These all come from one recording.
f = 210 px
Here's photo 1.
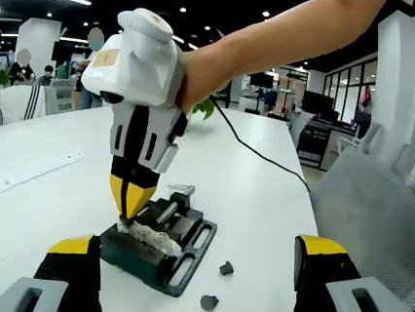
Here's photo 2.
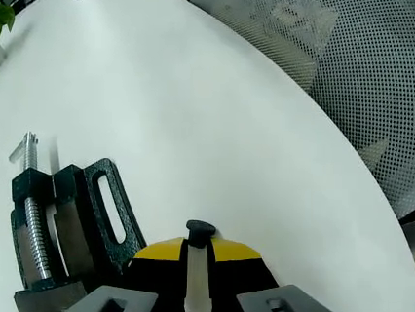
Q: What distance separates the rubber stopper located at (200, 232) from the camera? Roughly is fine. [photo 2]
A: 12 centimetres.
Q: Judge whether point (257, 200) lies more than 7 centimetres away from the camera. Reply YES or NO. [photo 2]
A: YES.
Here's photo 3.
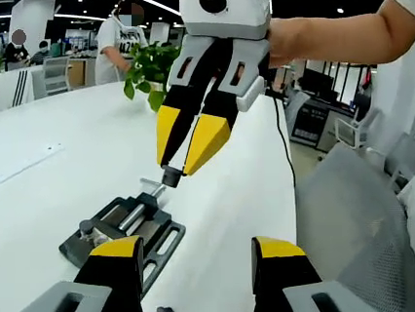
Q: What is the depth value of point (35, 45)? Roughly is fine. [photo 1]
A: 345 centimetres.
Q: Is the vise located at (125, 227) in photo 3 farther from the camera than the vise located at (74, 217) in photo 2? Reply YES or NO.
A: YES.
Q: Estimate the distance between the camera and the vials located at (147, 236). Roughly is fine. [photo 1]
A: 22 centimetres.
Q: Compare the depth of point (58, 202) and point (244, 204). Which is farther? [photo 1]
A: Point (244, 204).
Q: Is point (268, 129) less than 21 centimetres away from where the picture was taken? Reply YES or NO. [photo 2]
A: YES.
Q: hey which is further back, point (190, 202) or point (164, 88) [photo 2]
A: Point (164, 88).
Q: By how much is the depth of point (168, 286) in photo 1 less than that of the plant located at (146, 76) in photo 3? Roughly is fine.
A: 51 centimetres.
